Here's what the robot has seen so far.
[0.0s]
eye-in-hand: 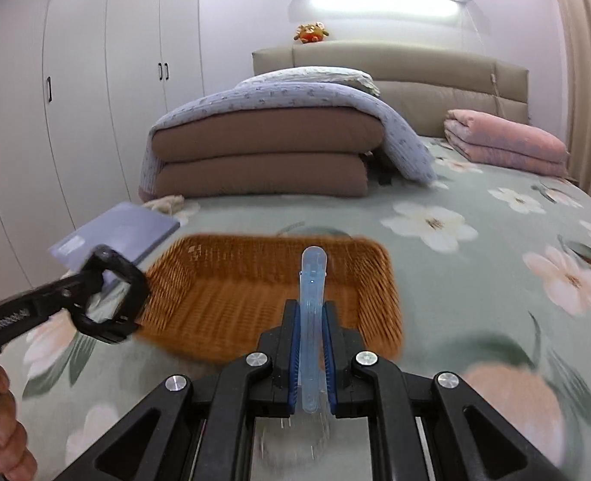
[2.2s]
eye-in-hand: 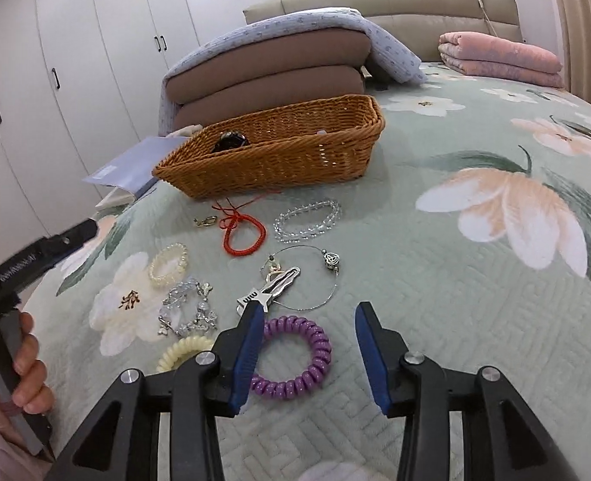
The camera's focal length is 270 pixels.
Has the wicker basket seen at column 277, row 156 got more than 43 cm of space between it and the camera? Nope.
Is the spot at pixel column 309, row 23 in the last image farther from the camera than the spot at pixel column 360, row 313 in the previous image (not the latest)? Yep.
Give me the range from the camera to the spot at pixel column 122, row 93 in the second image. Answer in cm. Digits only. 110.5
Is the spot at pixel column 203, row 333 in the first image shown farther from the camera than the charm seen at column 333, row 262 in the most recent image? Yep.
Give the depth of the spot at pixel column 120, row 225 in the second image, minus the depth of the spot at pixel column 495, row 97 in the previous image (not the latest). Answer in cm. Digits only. -78.1
